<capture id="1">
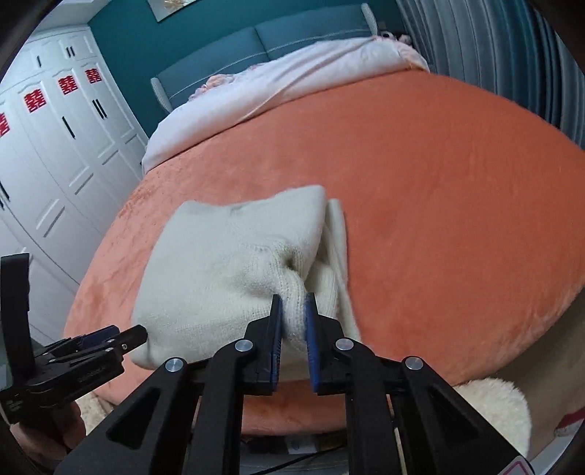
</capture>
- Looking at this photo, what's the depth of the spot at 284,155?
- 487 millimeters
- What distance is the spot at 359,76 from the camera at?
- 874 millimeters
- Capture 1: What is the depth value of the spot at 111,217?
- 1247 millimeters
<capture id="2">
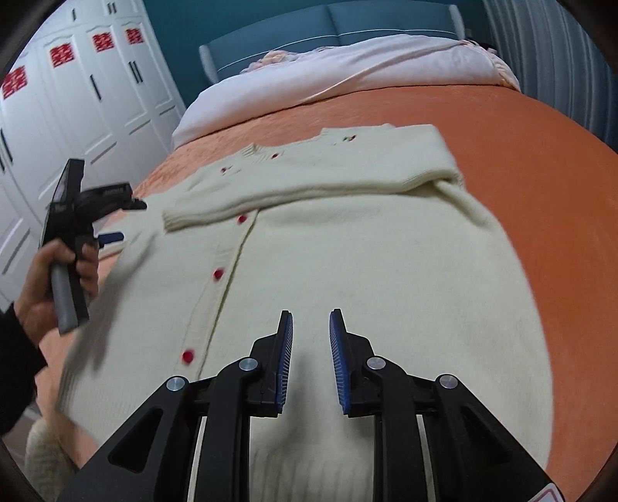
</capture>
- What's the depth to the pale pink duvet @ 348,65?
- 684 millimeters
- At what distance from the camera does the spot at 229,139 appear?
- 643 millimeters
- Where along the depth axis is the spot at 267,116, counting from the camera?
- 758 millimeters
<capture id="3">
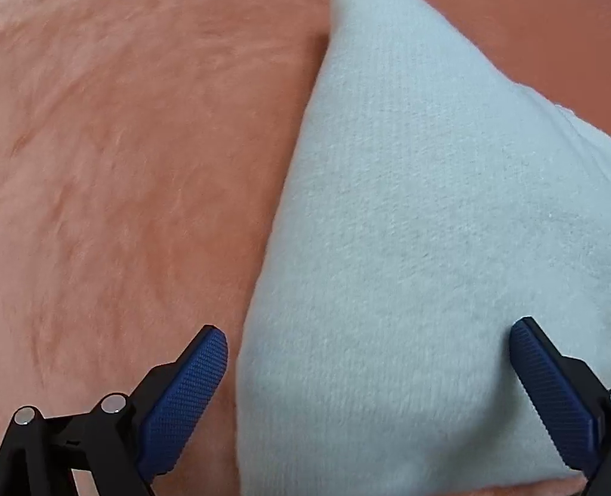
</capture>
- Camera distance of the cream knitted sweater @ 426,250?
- 108 millimeters
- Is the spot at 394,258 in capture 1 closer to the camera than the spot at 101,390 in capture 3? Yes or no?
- No
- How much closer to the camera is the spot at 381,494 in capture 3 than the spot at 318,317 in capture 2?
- 52 millimeters
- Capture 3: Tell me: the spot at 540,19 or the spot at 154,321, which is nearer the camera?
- The spot at 154,321
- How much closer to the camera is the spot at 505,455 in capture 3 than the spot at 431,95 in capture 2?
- 442 millimeters
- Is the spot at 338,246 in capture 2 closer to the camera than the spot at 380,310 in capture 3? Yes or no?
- No
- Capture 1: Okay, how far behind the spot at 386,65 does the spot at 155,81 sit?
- 424 millimeters
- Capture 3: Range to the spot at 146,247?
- 176 millimeters
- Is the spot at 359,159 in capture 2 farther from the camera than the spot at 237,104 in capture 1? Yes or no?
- No
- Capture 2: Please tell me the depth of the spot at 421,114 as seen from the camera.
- 426 millimeters
